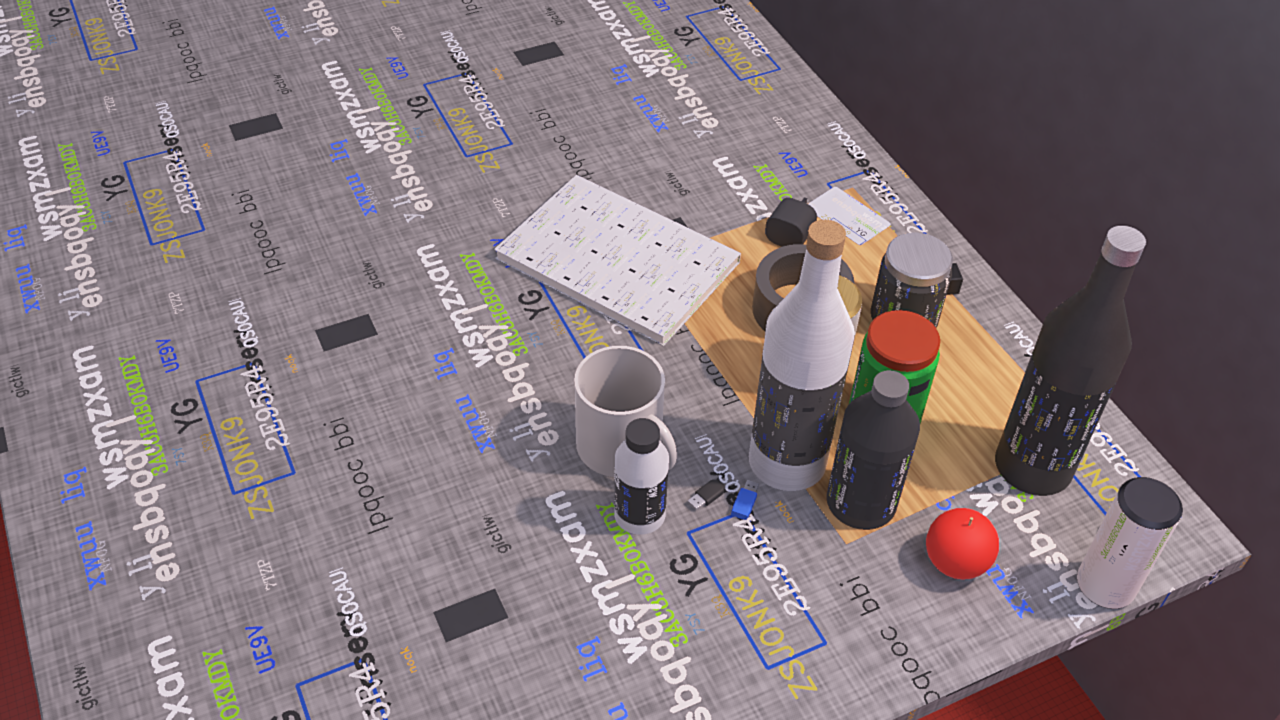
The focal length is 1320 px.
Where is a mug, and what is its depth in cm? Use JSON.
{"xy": [616, 391], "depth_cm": 129.2}
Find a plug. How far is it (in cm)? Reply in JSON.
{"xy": [790, 222], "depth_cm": 144.5}
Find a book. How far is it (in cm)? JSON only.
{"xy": [619, 258], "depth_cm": 143.8}
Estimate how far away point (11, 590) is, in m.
2.25
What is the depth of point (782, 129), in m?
1.61
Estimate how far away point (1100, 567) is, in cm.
114.7
